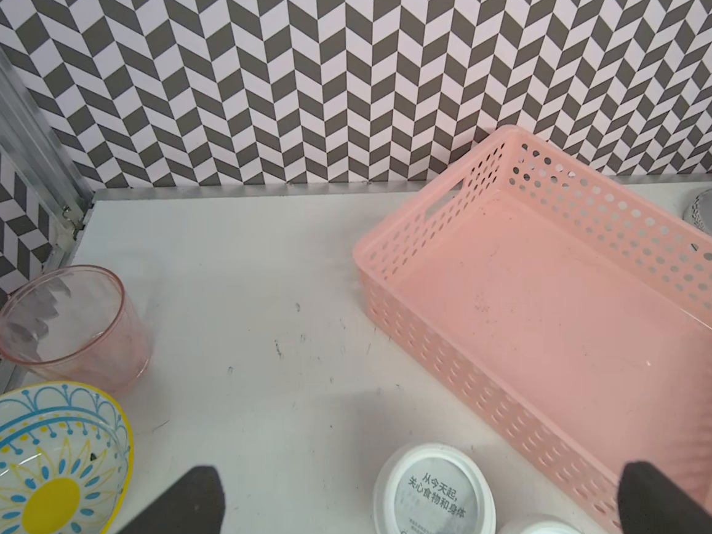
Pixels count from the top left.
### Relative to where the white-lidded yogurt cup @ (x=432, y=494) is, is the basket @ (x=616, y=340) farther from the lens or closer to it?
farther

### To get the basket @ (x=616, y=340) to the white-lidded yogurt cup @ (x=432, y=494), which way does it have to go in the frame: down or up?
down

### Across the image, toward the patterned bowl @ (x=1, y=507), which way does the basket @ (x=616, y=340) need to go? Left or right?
left

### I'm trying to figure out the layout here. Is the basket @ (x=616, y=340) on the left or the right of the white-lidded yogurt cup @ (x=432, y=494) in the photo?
right

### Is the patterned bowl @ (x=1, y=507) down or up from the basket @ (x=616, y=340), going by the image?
down

